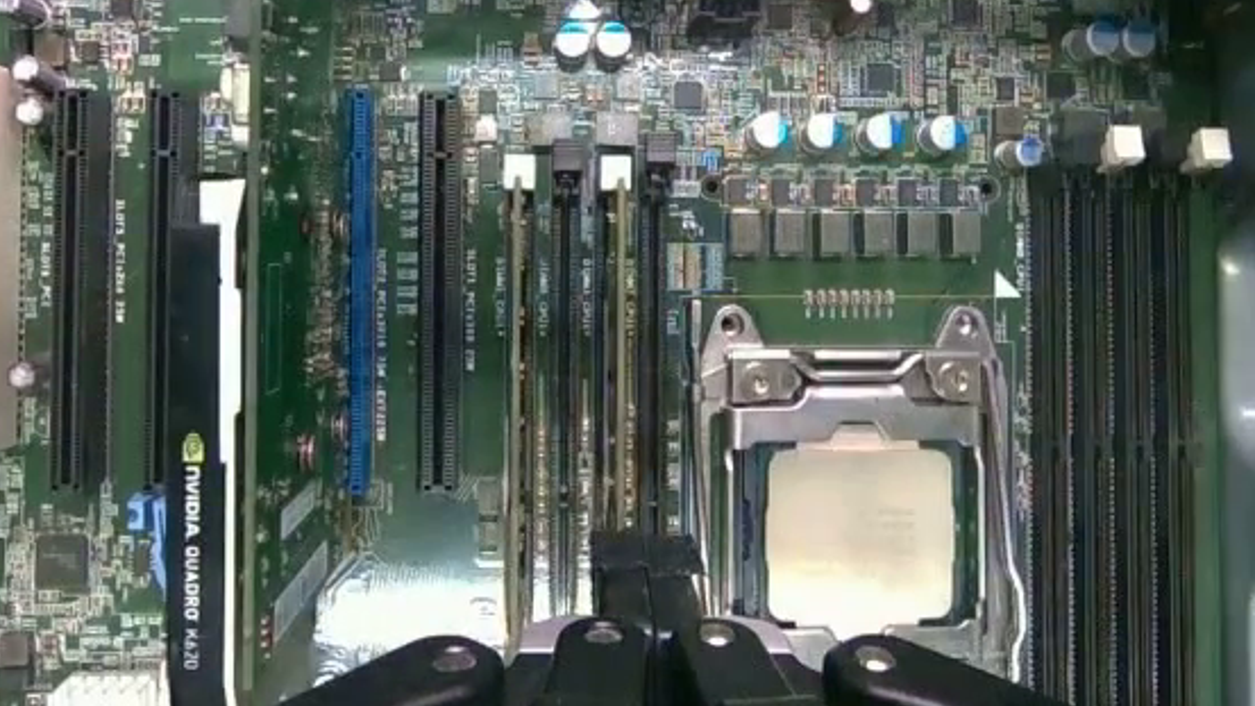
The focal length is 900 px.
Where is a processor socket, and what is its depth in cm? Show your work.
Pixel: (861, 525)
Endpoints: (695, 488), (1006, 491)
Size in the image = √((1006 − 695)² + (491 − 488)²) = 311 px
Physical size ≈ 7.3 cm
Distance = focal length × physical size ÷ size in the image = 900 × 7.3 ÷ 311 = 21.1 cm
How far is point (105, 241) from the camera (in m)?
0.206
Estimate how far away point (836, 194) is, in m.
0.213
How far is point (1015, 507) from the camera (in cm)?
21.3
